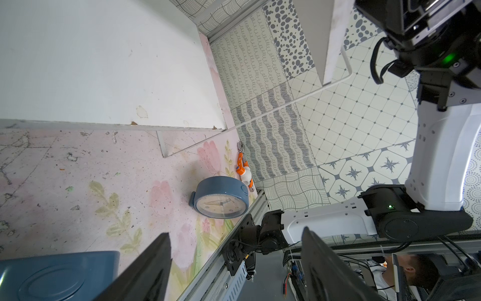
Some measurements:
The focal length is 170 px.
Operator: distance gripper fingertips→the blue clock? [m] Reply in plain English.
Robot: The Euclidean distance from the gripper fingertips to the blue clock is 0.271 m.
